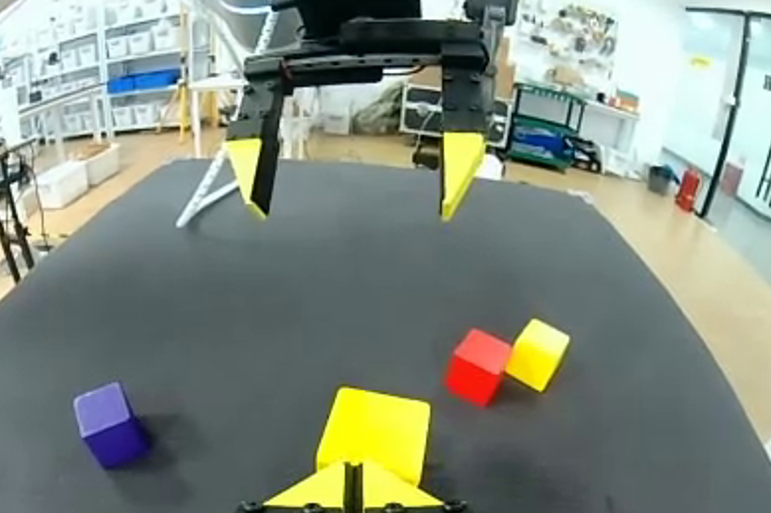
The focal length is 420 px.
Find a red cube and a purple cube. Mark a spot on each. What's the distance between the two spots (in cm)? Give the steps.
Red cube: at (478, 365), depth ~ 23.8 cm
Purple cube: at (111, 430), depth ~ 17.5 cm
Gap across the image ~ 19.4 cm
Depth gap = 23.8 - 17.5 = 6.3 cm
Total distance = sqrt(gap across the image**2 + depth gap**2) = sqrt(19.4**2 + 6.3**2) = 20.4 cm
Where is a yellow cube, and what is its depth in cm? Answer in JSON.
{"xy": [540, 347], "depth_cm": 25.1}
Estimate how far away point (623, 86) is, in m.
3.373
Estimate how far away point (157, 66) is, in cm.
345.7
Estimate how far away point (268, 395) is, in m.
0.242
